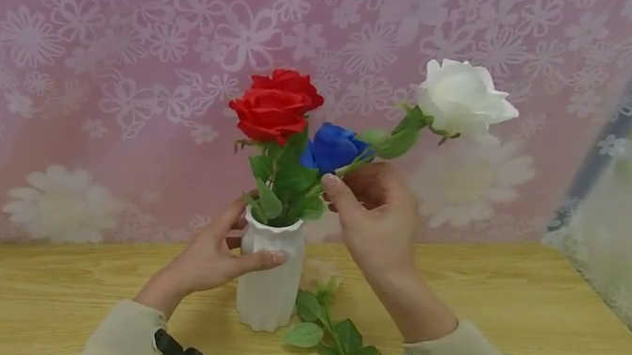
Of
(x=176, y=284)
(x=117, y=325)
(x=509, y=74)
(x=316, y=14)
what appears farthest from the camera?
(x=509, y=74)

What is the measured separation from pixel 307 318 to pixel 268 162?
272mm

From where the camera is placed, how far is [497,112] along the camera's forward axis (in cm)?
39.0

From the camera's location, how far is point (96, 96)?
1.773 feet

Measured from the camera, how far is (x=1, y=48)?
1.447ft

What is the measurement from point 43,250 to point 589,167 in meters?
0.858

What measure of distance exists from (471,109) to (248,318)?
1.328ft

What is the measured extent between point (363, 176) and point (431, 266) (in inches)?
14.78

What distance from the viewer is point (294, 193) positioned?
0.518 m

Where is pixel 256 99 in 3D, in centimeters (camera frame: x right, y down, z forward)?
(-5.9, -8.6, 45.0)

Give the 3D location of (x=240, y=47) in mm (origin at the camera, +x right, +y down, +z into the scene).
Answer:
(-87, -168, 528)

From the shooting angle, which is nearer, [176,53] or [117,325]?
[117,325]

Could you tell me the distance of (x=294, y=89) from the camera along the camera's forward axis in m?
0.481

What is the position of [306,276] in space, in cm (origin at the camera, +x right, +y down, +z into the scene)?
(-1.3, 15.9, 66.2)

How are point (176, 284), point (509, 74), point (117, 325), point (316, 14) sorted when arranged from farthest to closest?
point (509, 74), point (316, 14), point (176, 284), point (117, 325)

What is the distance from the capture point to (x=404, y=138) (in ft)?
1.449

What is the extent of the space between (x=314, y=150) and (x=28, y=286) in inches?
19.27

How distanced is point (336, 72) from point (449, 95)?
218 millimetres

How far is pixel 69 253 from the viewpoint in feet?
2.242

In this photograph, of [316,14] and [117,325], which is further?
[316,14]

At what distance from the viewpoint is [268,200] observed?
0.484 metres

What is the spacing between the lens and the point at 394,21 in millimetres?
555
